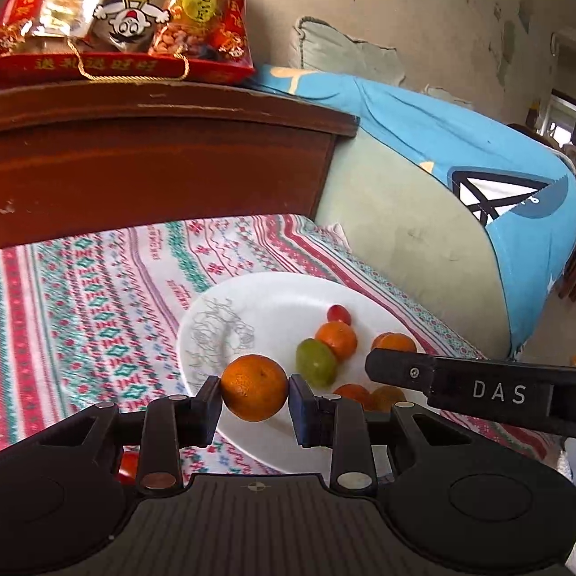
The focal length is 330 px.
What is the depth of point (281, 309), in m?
0.288
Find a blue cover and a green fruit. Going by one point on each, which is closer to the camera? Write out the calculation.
Blue cover: at (481, 182), depth ≈ 27.5 cm
Green fruit: at (316, 361), depth ≈ 21.8 cm
Comparison: 21.8 < 27.5
Answer: green fruit
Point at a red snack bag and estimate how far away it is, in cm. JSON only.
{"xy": [122, 38], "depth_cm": 31.1}
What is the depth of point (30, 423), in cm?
15.4
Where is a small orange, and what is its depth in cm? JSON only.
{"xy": [254, 388], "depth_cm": 13.5}
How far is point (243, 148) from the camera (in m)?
0.319
